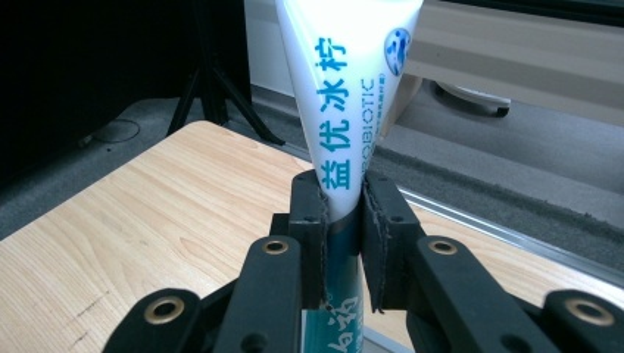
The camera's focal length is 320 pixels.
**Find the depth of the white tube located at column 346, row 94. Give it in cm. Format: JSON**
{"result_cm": 8}

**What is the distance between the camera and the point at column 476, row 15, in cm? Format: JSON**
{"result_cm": 102}

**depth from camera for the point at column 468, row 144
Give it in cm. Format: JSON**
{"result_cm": 141}

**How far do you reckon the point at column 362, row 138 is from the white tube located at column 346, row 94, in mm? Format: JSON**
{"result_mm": 12}

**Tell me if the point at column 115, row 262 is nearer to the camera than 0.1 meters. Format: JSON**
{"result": false}

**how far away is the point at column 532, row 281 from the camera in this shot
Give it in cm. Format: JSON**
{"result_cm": 32}

